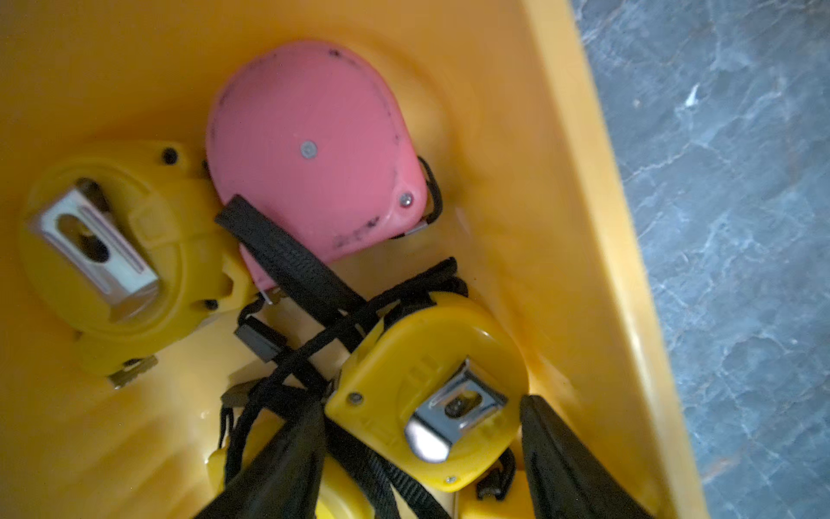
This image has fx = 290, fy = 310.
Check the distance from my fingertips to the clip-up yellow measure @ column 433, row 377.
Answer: 22mm
